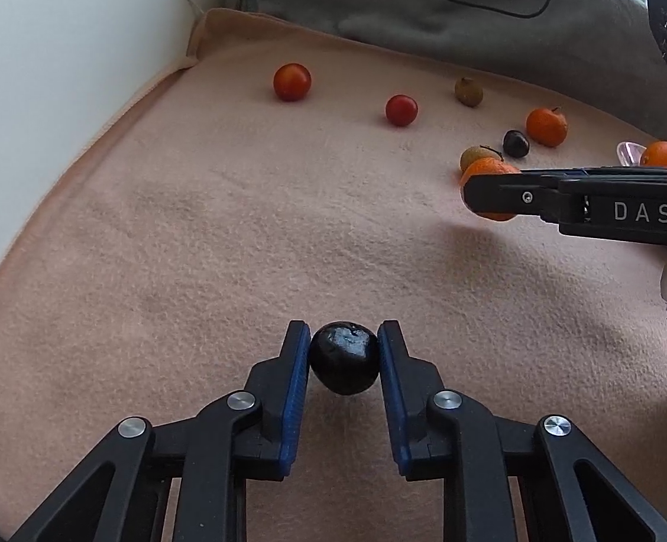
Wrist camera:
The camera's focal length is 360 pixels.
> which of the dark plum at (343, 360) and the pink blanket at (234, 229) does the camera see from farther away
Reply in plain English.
Measured from the camera, the farther of the dark plum at (343, 360) and the pink blanket at (234, 229) is the pink blanket.
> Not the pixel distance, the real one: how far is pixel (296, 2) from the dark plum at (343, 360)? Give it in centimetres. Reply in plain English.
Taking depth into account, pixel (296, 2) and the dark plum at (343, 360) are 38.2 cm apart.
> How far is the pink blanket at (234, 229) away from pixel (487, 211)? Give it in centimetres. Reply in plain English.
Straight-line distance, the pink blanket at (234, 229) to pixel (487, 211): 12.4 cm.
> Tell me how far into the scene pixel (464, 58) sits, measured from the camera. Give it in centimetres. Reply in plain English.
The camera sees pixel (464, 58) at a depth of 32.8 cm.
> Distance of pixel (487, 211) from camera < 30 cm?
yes
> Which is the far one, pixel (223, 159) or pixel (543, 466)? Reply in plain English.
Out of pixel (223, 159) and pixel (543, 466), the one further from the camera is pixel (223, 159).
